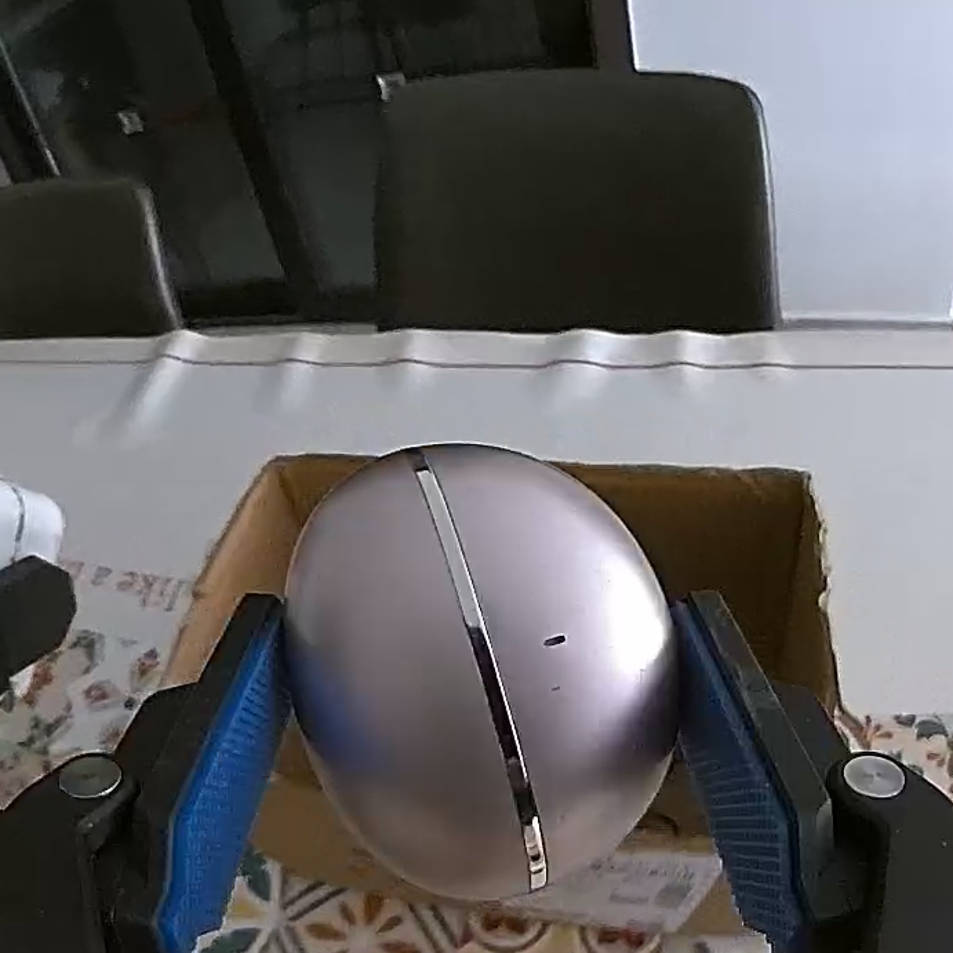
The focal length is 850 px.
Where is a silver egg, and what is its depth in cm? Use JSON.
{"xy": [477, 632], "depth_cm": 9.5}
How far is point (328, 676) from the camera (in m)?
0.099
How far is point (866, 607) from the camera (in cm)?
40.6
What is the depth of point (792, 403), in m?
0.523
